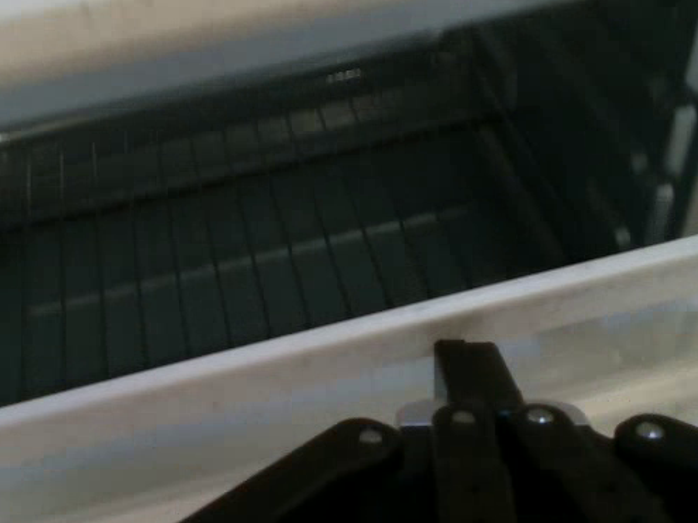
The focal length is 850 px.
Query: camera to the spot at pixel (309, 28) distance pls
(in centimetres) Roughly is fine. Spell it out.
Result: twenty-four centimetres
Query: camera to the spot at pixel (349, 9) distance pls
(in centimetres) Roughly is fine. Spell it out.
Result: twenty-three centimetres
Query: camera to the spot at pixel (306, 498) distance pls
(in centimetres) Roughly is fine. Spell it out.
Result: twelve centimetres
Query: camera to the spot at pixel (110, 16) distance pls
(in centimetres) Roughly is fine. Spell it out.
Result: twenty-two centimetres
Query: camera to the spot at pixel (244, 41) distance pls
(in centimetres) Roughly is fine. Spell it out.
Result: twenty-three centimetres
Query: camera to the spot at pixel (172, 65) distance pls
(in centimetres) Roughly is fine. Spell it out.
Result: twenty-three centimetres
